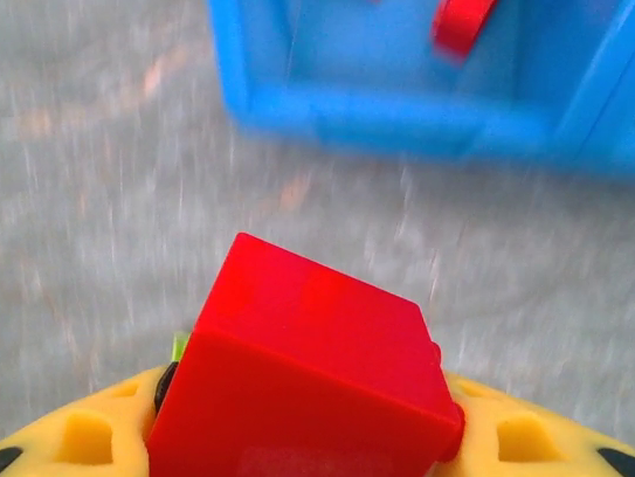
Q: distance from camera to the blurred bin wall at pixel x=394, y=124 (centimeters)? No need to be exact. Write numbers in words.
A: twenty centimetres
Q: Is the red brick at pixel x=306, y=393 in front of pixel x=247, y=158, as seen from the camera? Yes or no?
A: yes
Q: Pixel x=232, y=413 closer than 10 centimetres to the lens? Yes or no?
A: yes
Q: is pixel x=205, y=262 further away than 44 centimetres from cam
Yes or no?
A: no
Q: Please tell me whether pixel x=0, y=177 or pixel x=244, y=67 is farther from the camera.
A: pixel x=0, y=177
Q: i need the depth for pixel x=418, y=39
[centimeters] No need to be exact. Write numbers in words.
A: twenty-six centimetres
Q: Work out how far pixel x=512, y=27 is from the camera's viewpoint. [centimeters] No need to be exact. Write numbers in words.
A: twenty-five centimetres
